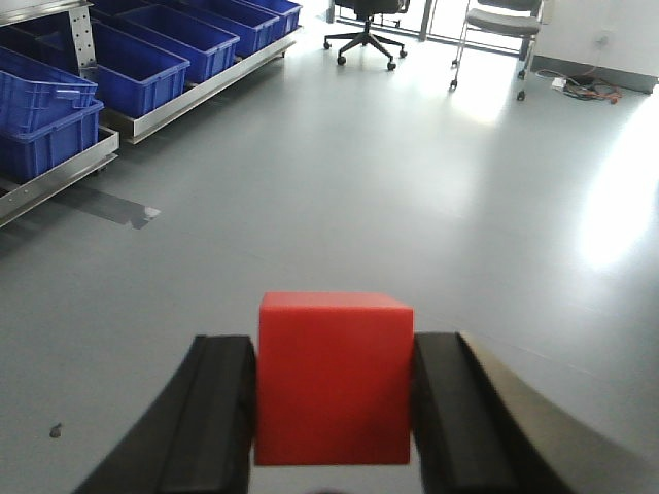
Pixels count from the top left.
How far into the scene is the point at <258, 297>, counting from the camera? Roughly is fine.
About 1.57 m
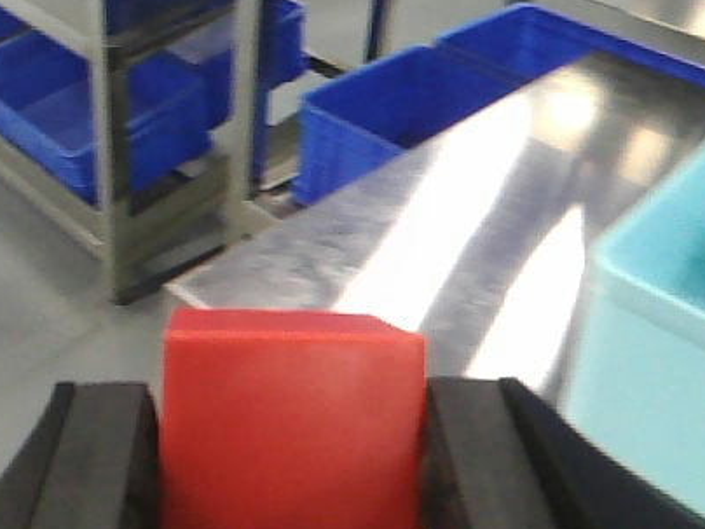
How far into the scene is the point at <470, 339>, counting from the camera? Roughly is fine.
About 0.48 m
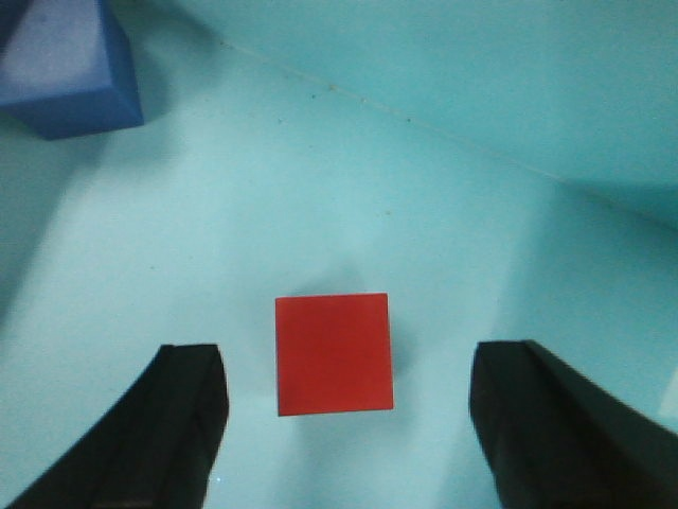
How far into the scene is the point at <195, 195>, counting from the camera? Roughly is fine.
About 0.20 m
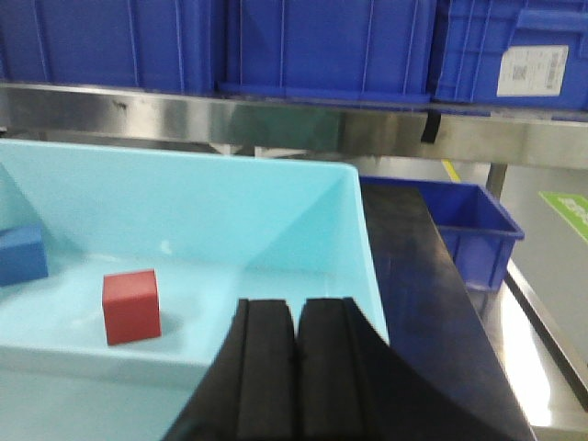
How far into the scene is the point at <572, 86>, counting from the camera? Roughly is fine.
About 0.73 m
